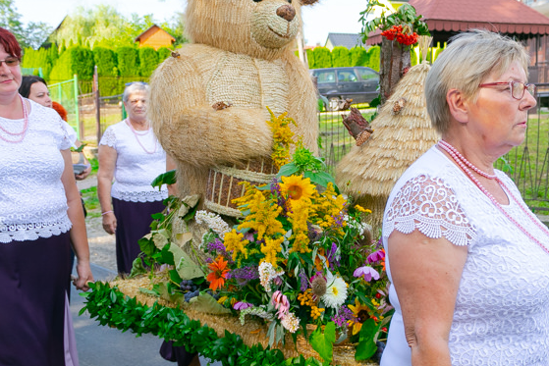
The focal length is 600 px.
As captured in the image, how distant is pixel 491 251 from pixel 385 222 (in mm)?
271

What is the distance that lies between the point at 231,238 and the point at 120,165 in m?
2.53

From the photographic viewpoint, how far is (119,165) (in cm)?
491

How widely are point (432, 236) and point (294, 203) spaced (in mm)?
1142

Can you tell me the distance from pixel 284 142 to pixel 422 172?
1.67 metres

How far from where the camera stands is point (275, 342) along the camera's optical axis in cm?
242

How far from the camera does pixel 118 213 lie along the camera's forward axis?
4966mm

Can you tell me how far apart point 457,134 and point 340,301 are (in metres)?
1.04

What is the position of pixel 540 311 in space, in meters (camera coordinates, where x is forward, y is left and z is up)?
(1.54, -0.70, -0.34)

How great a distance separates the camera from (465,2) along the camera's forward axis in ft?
39.0

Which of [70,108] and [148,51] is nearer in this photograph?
[70,108]

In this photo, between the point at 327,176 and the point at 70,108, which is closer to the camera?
the point at 327,176

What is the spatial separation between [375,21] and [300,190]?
4.34ft

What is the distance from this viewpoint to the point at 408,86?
3.27 metres

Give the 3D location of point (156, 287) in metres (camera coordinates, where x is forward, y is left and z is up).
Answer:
(2.98, 0.57, -0.51)

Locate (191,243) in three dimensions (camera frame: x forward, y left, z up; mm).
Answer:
(3261, 443, -326)

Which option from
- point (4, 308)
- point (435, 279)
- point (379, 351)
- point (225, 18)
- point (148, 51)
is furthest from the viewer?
point (148, 51)

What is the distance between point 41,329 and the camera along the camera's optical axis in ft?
9.63

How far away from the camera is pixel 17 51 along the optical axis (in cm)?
291

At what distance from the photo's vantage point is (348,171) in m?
3.41

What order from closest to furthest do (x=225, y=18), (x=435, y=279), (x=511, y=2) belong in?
(x=435, y=279)
(x=225, y=18)
(x=511, y=2)

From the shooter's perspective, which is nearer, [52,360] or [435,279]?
[435,279]

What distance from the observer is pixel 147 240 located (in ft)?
11.2
